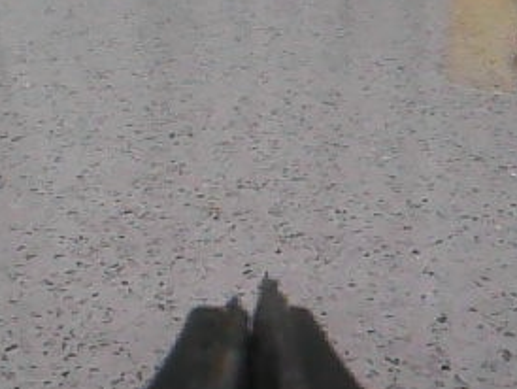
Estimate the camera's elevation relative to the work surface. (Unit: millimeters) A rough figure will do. The camera is at 148 mm.
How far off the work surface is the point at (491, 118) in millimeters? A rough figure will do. It's 0 mm up.
